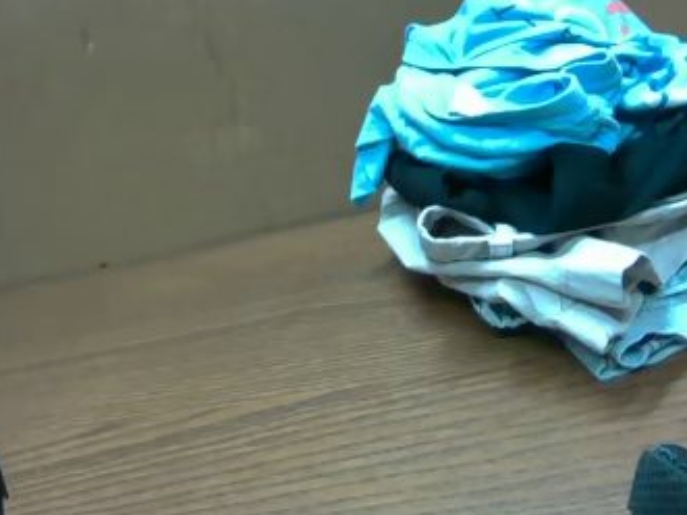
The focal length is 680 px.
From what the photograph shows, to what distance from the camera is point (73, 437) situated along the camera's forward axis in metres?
0.440

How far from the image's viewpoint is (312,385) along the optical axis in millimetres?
429

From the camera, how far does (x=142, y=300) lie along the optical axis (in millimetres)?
595

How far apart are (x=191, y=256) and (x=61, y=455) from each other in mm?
263

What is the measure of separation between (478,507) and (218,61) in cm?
41.1

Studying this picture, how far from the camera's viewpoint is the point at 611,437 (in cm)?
33.6

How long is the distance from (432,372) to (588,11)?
0.817 ft

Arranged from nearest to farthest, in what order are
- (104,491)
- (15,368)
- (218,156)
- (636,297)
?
(636,297), (104,491), (15,368), (218,156)

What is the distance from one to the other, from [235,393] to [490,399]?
0.163 meters

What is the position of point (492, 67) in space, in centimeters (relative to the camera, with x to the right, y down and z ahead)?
(9.1, -11.7, 41.3)

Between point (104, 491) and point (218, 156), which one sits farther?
point (218, 156)

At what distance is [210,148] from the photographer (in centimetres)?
60.9

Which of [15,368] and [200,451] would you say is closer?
[200,451]

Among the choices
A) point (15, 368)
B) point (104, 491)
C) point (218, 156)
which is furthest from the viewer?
point (218, 156)

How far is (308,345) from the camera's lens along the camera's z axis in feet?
1.536

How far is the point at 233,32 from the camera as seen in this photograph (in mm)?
551

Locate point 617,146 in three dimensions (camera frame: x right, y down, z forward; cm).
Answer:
(14.3, -5.9, 35.7)

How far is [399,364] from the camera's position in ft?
1.395

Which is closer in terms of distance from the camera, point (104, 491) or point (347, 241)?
point (104, 491)

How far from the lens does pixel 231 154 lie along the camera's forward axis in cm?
61.3

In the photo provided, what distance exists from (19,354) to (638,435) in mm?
478

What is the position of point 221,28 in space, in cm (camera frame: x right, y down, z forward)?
(-10.2, -19.1, 54.9)

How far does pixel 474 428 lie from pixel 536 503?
0.191ft
